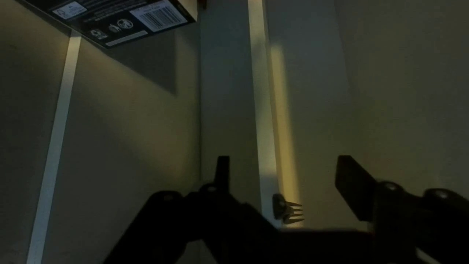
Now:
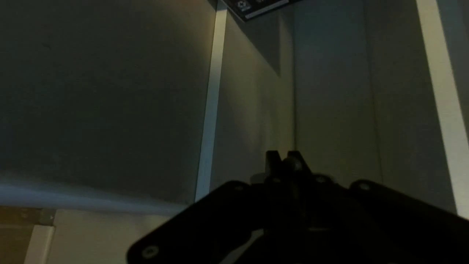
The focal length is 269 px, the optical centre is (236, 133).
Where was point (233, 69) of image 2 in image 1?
[93, 99]
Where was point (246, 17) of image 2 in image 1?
[107, 44]
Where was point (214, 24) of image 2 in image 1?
[67, 50]
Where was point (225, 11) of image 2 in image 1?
[78, 38]
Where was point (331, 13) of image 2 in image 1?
[235, 31]
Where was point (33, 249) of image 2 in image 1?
out of view
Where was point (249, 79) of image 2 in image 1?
[122, 105]
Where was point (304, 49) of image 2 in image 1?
[210, 64]
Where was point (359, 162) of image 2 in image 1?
[257, 176]
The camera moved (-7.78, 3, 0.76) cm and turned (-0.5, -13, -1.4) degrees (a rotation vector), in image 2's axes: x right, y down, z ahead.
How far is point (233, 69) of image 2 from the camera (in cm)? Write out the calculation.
Same point in image 1: (93, 99)
Lens distortion: small
Corrected for the turn = (93, 99) rotated by (0.5, 13, 1.4) degrees = (165, 97)
Disparity in x = 165 - 233 = -68 px
Pixels from centre = 165 - 236 = -71 px
Depth = (focal length · move right - pixels from centre · move ahead) / disparity = (269 · (-7.78) - (-71) · 0.76) / (-68) = (-2092.82 - (-53.96)) / (-68) = -2038.86 / (-68) = 30.0 cm
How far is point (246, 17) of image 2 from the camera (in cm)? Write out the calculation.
Same point in image 1: (107, 44)
Lens distortion: small
Corrected for the turn = (107, 44) rotated by (0.5, 13, 1.4) degrees = (178, 46)
Disparity in x = 178 - 246 = -68 px
Pixels from centre = 178 - 236 = -58 px
Depth = (focal length · move right - pixels from centre · move ahead) / disparity = (269 · (-7.78) - (-58) · 0.76) / (-68) = (-2092.82 - (-44.08)) / (-68) = -2048.74 / (-68) = 30.1 cm
